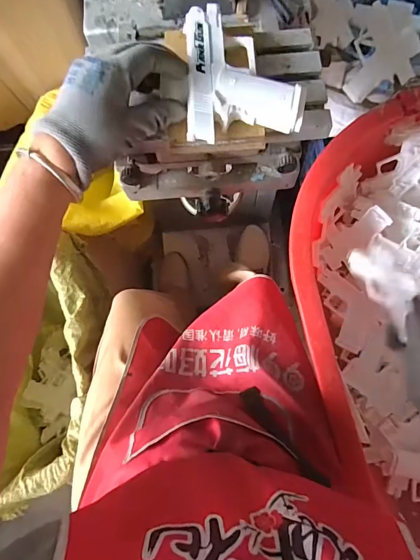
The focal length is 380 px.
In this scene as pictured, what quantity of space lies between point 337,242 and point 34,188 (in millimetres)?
554

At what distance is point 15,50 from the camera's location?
2.198 feet

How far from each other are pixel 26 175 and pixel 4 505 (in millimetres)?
557

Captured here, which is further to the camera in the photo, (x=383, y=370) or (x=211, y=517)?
(x=383, y=370)

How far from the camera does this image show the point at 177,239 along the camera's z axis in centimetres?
112.7

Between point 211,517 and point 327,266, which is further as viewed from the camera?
point 327,266

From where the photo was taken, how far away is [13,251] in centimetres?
29.5

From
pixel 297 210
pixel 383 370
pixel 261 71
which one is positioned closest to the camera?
pixel 261 71

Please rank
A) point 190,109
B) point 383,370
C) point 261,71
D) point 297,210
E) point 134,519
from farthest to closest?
point 383,370, point 297,210, point 261,71, point 190,109, point 134,519

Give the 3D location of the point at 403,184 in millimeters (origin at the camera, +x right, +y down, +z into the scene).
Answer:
(368, -182, 707)

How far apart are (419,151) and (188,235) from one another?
64.7 centimetres

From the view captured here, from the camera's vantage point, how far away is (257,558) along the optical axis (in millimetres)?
233

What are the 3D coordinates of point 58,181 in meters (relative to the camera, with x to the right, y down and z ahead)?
(-0.119, -0.078, 0.297)

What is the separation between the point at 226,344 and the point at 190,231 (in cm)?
59.0

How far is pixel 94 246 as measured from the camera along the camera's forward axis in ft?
2.90

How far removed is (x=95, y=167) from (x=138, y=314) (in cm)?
39.2

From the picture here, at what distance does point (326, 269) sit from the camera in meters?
0.71

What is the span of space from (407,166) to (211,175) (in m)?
0.49

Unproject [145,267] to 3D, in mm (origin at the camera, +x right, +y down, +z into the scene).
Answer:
(-190, -39, 1126)

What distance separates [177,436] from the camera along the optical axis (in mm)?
421

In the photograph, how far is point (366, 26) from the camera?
0.63m

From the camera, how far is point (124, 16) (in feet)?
1.56

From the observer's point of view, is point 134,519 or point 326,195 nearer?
point 134,519
